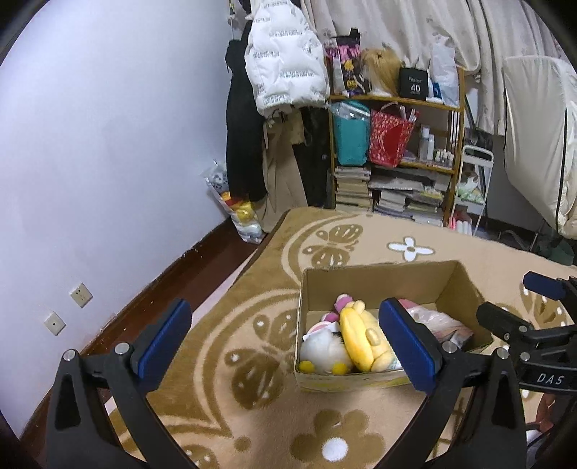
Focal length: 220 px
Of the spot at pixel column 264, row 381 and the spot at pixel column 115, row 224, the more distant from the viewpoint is the spot at pixel column 115, row 224.
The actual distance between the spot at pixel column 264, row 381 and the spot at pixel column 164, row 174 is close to 96 centimeters.
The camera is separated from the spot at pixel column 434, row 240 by 47 centimeters.
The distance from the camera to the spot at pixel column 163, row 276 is 100 centimeters.
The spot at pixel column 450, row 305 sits 27 centimeters from the camera.
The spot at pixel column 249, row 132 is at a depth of 94 centimeters.
